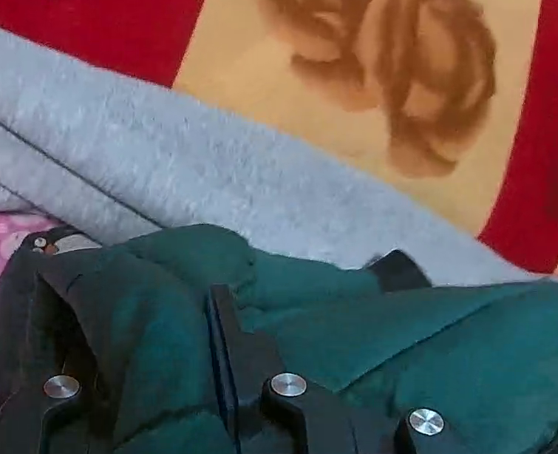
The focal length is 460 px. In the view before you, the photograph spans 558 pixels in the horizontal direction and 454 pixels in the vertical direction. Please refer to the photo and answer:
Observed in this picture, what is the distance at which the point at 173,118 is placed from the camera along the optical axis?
0.225 metres

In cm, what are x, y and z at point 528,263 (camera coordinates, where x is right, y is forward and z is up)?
(24.3, 39.0, -3.8)

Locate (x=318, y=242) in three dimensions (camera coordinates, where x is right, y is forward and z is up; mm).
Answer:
(22, 251, -8)

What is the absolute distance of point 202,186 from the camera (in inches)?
8.58

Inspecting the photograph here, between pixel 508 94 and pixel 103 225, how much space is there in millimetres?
321

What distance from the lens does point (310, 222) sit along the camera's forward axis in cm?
25.2

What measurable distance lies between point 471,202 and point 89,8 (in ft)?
1.016

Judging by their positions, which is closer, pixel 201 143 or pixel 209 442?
pixel 209 442

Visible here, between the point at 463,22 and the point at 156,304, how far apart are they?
1.020 ft

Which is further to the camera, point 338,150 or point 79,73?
point 338,150

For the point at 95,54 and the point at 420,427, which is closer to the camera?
the point at 420,427

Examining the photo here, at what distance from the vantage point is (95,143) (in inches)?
7.20

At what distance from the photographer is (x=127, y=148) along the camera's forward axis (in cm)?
19.5

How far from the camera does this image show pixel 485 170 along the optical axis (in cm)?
34.1

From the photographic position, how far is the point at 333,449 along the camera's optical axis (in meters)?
0.071

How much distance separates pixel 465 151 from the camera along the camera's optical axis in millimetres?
330

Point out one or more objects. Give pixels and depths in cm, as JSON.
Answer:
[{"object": "grey garment", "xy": [143, 154], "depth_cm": 20.1}]

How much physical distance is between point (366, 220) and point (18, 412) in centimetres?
23.4
